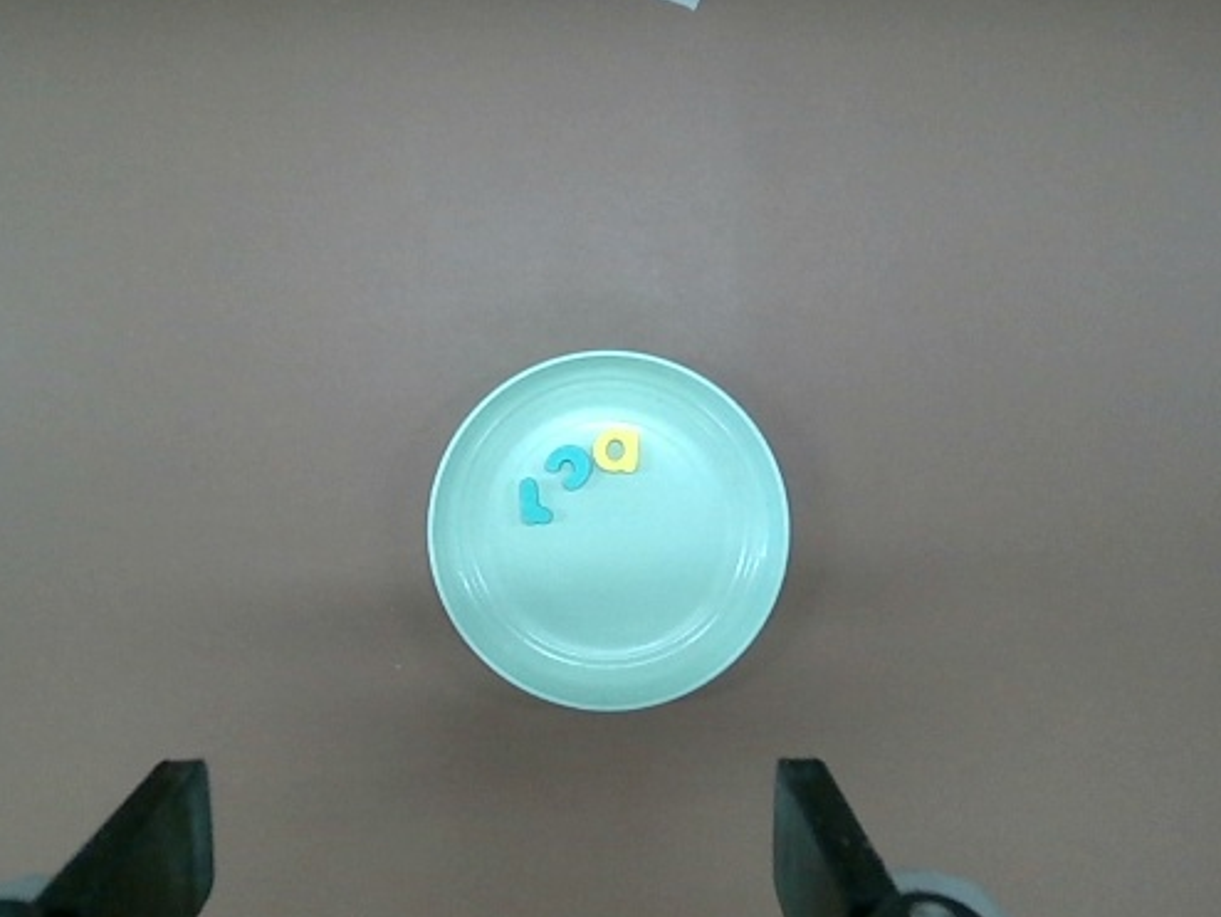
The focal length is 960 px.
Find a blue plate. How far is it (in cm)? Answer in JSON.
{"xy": [606, 507], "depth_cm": 54.3}
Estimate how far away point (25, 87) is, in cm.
55.7
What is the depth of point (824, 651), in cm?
54.6
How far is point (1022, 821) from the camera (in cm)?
54.3
